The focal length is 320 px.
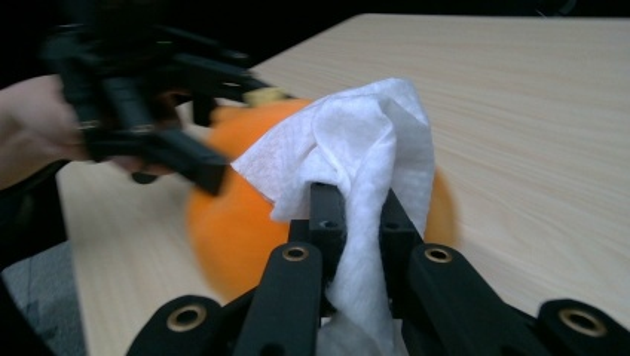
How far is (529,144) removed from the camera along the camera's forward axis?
0.823 feet

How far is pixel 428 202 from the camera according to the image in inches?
4.05

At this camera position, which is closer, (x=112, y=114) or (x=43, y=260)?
(x=112, y=114)

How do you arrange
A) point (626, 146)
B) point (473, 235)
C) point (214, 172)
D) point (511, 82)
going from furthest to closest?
point (511, 82) → point (626, 146) → point (473, 235) → point (214, 172)

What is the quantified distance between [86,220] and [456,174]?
35.2 cm

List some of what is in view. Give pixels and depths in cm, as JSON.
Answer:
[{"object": "white tissue", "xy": [364, 134], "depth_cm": 8.8}, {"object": "toy", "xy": [231, 229], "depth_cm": 11.5}]

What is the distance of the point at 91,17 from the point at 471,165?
263 mm

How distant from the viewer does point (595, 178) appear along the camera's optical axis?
0.212 meters

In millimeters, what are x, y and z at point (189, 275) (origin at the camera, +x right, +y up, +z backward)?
(-92, -71, -236)

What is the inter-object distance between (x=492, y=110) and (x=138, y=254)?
0.336 metres

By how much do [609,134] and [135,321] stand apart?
0.363 meters

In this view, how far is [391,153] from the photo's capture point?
0.280ft

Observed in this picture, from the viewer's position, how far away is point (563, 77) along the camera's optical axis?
0.310 metres

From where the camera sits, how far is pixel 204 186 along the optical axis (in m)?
0.133

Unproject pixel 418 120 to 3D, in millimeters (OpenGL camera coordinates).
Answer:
(30, 17, -94)

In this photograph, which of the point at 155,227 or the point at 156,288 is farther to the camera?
the point at 155,227

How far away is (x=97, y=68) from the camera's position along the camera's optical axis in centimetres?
16.9

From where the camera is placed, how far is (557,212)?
0.652 ft
